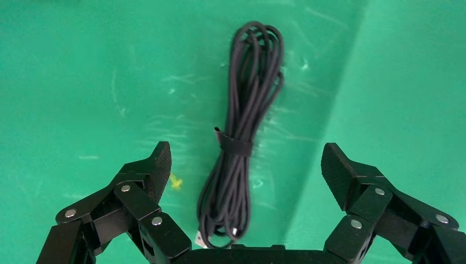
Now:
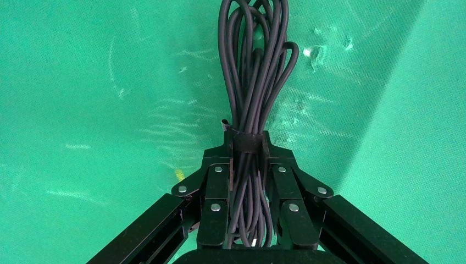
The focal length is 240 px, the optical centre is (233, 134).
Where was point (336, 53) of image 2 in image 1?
[294, 72]
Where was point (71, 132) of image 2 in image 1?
[83, 145]
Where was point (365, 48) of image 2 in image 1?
[317, 68]
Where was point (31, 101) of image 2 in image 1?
[49, 121]
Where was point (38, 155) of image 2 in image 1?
[56, 166]
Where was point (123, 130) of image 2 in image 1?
[125, 142]
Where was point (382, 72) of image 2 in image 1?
[333, 86]
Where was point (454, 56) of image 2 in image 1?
[388, 72]
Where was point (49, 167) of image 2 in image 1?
[65, 175]
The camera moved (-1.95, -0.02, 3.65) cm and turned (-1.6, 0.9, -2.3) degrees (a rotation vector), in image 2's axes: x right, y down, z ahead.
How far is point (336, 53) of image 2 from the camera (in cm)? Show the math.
Same point in image 1: (294, 72)
Lens distortion: small
Corrected for the turn = (294, 72) rotated by (1.6, -0.9, 2.3) degrees = (293, 68)
Parallax in x = 293 - 336 = -43 px
Pixels from centre = 293 - 233 = 60 px
Depth = (focal length · move right - pixels from centre · move ahead) / parallax = (240 · (-1.95) - 60 · 3.65) / (-43) = (-468 - 219) / (-43) = -687 / (-43) = 16.0 cm
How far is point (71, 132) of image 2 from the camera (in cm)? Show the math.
Same point in image 1: (83, 145)
Lens distortion: small
Corrected for the turn = (83, 145) rotated by (1.6, -0.9, 2.3) degrees = (78, 132)
Parallax in x = 78 - 71 = 7 px, too small to triangulate
Depth ≈ 18.0 cm
